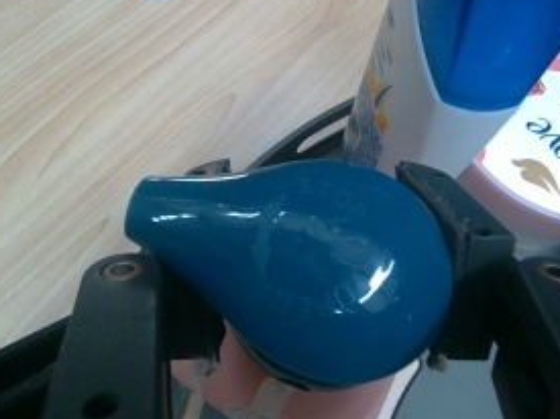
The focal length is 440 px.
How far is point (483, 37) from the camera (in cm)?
8.9
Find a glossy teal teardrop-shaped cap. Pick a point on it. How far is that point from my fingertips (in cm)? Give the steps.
Where the fingertips would meet: at (313, 208), depth ≈ 11.2 cm
Glossy teal teardrop-shaped cap: at (304, 245), depth ≈ 7.4 cm
Ahead = object depth - fingertip depth = 7.4 - 11.2 = -3.8 cm
Right of the fingertips ≈ -0.5 cm
Down from the fingertips ≈ 0.4 cm
Straight-line distance = √(ahead² + right² + down²) = √((-3.8)² + (-0.5)² + 0.4²) = 3.9 cm
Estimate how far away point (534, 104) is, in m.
0.172
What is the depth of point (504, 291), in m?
0.077
